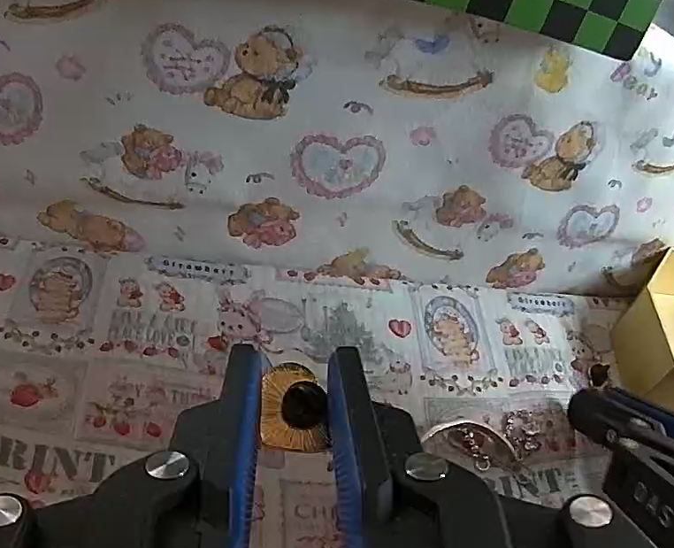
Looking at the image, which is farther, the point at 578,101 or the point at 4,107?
the point at 578,101

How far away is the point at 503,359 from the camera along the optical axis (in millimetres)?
245

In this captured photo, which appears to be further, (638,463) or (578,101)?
(578,101)

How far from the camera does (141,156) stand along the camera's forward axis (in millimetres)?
191

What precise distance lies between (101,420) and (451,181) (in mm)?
164

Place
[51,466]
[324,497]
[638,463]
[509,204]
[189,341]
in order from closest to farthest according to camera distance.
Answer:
[638,463] → [51,466] → [324,497] → [189,341] → [509,204]

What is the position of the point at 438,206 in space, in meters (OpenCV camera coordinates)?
(0.044, -0.028, 0.230)

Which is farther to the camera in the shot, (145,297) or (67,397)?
(145,297)

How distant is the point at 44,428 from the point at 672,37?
300 mm

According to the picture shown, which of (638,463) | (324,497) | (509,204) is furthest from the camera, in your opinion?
(509,204)

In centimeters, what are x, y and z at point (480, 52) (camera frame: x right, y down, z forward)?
(5.1, -7.5, 17.3)

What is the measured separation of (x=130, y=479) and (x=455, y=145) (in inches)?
6.84

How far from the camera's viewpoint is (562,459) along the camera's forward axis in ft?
0.702

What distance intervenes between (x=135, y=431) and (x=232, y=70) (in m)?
0.128

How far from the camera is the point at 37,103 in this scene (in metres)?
0.166

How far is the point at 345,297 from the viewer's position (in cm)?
24.4

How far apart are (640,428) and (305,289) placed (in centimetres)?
15.3

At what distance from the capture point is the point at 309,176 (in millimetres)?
210

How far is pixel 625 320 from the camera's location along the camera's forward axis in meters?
0.263

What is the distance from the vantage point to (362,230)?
0.237 m

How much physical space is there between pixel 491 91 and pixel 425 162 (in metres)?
0.040

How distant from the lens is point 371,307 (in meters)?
0.245

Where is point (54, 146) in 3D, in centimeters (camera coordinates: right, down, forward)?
(-10.6, -4.7, 18.1)
